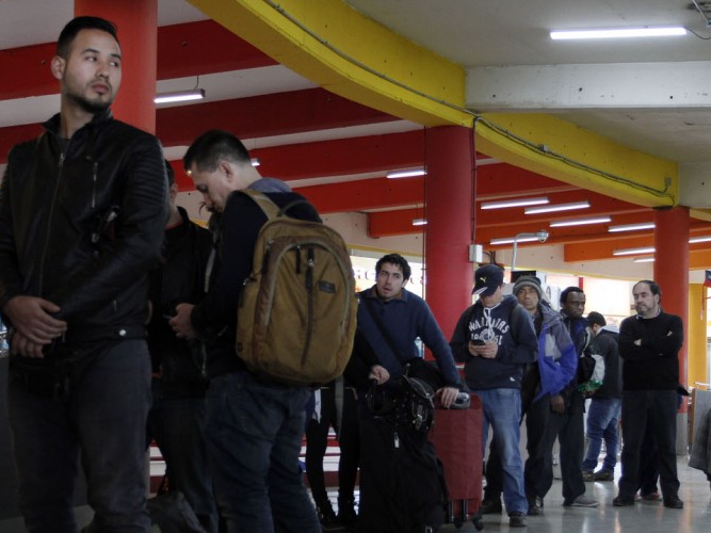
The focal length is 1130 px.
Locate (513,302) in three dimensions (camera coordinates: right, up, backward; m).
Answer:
(1.05, -0.24, -7.50)

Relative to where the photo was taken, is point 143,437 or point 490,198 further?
point 490,198

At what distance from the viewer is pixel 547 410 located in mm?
7886

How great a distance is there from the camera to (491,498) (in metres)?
7.98

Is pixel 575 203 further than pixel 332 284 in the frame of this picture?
Yes

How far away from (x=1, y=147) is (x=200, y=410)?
11.9 m

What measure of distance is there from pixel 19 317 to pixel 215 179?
1.13 meters

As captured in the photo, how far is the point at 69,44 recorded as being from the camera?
2.83 m

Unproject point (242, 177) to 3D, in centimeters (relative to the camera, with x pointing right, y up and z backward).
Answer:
(-36, 28, -361)

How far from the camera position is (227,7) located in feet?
23.9

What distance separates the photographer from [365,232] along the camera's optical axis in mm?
23362

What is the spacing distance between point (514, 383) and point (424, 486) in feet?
5.58

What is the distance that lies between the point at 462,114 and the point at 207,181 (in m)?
7.74

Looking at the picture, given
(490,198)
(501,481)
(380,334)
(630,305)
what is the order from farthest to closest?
(630,305) → (490,198) → (501,481) → (380,334)

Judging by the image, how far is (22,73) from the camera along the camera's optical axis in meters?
11.4

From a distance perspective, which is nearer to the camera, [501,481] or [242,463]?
[242,463]

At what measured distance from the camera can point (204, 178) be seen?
11.9 feet

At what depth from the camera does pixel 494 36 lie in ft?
33.6

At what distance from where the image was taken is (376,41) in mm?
9772

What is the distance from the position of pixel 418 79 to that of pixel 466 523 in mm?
4614

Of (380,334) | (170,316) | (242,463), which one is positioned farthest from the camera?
(380,334)

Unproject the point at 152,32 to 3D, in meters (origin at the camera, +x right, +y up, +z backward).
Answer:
(-1.23, 1.43, -6.94)

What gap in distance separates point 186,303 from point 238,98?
9.72m
